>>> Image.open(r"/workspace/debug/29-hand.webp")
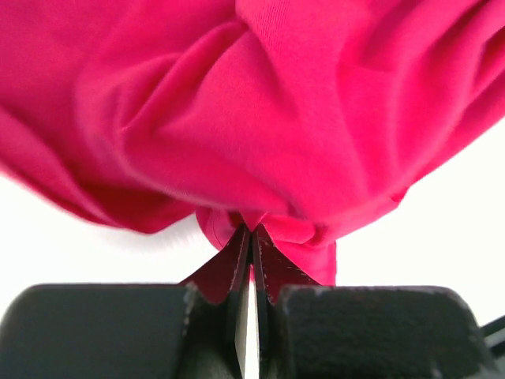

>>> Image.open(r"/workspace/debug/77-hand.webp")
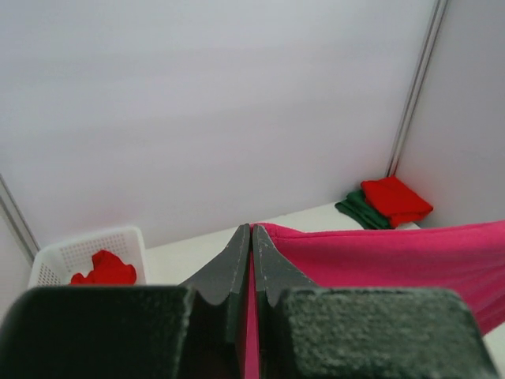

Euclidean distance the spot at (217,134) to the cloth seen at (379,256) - 72.1 centimeters
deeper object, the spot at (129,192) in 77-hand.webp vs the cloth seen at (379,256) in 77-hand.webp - the spot at (129,192) in 77-hand.webp
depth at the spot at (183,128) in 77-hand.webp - 79.2 centimeters
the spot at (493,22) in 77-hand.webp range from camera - 77.9 centimeters
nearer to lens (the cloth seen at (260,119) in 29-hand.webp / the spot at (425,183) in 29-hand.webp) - the cloth seen at (260,119) in 29-hand.webp
